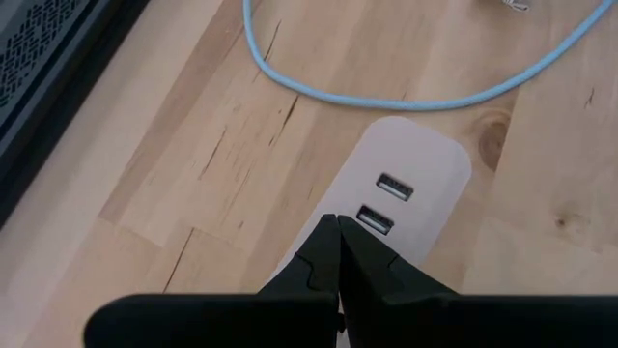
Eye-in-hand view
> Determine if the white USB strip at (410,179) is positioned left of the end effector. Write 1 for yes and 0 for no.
0
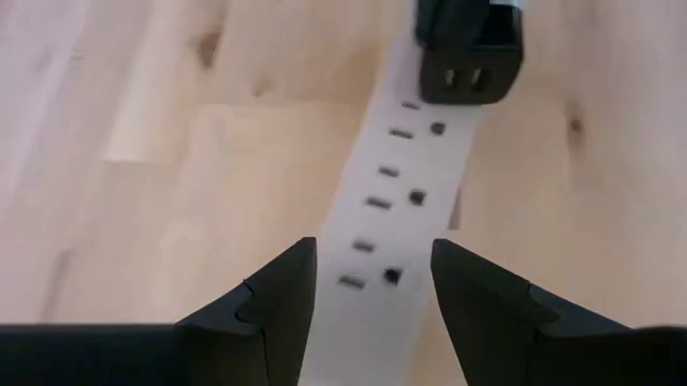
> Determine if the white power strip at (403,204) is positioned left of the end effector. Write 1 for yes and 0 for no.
0
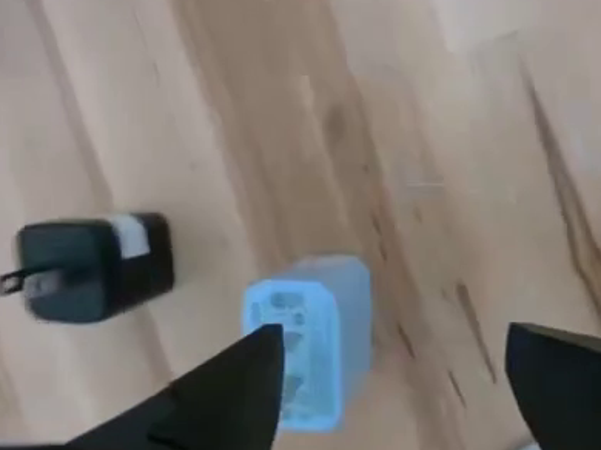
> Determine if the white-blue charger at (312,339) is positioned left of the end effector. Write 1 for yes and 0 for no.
1
